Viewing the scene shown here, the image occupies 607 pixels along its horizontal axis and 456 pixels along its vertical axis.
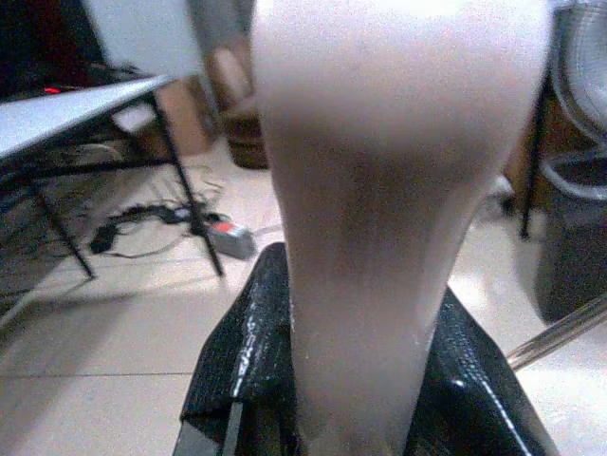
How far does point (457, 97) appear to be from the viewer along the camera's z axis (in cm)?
4.4

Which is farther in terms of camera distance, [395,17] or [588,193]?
[588,193]

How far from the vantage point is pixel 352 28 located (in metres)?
0.04

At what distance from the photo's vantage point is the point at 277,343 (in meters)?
0.06

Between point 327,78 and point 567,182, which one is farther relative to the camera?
point 567,182

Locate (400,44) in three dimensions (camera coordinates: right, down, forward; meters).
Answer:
(0.011, -0.021, 0.043)

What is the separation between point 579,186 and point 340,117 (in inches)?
39.00

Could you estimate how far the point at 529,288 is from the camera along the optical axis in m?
1.01

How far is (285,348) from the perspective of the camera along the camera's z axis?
2.25 inches

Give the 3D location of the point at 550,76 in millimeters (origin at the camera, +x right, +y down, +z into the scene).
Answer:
(549, -340, 861)

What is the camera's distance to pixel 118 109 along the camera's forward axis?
33.03 inches

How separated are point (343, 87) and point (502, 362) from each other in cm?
5.3

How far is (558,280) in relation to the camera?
0.86m

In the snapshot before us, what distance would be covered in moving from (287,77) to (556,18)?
961 millimetres

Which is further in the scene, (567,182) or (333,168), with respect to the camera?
(567,182)

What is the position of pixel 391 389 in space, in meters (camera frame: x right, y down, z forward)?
(0.012, 0.023, 0.054)

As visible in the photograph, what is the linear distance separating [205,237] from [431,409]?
1.22m

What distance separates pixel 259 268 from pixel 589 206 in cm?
94.6

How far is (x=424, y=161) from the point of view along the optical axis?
0.05 metres

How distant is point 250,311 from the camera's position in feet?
0.21
